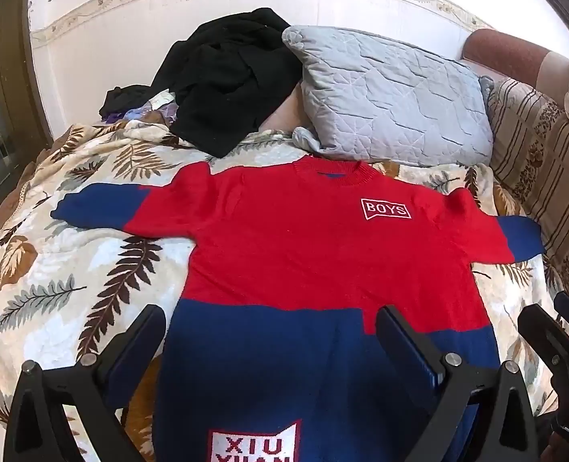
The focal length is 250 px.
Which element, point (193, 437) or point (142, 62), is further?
point (142, 62)

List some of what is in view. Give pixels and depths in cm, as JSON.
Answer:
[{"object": "red-and-blue sweater", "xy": [310, 256], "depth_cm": 30.8}, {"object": "pale grey quilted pillow", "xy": [391, 95], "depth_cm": 45.5}, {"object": "leaf-print blanket", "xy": [69, 264], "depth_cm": 25.7}]

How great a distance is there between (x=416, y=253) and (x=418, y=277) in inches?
1.74

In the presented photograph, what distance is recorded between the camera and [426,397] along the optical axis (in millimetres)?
58

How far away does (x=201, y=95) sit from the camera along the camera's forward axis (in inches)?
19.48

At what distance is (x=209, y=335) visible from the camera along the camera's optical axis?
21.4 cm

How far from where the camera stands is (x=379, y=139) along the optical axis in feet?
1.485

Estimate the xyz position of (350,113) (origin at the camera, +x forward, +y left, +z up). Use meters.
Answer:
(0.440, -0.133, 0.232)

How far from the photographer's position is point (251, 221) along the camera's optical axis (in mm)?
341

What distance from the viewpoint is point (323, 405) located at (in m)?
0.181

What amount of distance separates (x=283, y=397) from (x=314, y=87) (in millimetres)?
544

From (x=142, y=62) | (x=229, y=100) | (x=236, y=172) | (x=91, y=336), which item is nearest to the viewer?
(x=91, y=336)

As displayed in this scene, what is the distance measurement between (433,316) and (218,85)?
0.602 metres

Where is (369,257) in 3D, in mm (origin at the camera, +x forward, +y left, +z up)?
(314, -112, -35)

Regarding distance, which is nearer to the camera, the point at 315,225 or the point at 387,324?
the point at 387,324

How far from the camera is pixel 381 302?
10.48 inches

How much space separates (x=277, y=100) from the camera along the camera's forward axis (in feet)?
1.789

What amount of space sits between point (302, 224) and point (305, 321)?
0.147 metres
